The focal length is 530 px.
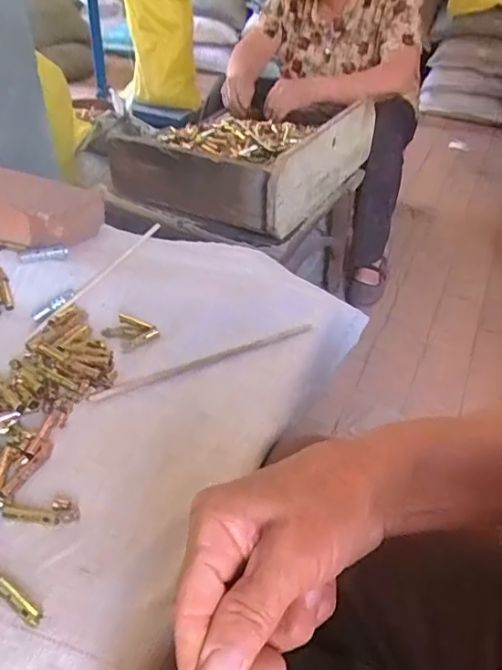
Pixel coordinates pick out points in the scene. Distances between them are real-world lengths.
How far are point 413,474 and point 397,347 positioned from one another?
1.12 meters

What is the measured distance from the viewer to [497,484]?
0.28 meters

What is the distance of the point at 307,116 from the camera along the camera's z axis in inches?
49.33

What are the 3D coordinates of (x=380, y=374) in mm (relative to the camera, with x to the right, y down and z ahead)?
(313, 96, 1288)

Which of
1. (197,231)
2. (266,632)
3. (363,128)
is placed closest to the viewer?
(266,632)

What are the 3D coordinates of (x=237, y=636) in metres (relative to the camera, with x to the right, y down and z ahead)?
(-0.005, 0.122, 0.214)

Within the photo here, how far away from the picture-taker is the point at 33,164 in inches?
33.61

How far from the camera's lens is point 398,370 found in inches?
51.88

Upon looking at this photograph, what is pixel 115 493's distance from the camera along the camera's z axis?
387 mm

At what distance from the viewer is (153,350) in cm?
50.3

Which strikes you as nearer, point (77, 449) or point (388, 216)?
point (77, 449)

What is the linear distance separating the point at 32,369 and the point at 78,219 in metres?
0.25

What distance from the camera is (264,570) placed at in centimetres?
22.1

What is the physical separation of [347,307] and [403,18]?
93.3 centimetres

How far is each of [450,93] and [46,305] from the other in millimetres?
2506

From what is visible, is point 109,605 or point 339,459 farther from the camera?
point 109,605

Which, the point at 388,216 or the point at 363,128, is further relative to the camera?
the point at 388,216

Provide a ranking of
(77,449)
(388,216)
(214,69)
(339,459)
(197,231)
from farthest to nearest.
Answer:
(214,69)
(388,216)
(197,231)
(77,449)
(339,459)

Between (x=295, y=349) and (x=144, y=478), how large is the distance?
0.19m

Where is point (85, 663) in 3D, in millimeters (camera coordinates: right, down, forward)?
(-94, 185, 300)

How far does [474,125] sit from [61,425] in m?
2.60

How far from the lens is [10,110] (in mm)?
793

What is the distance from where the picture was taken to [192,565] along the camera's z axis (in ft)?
0.76
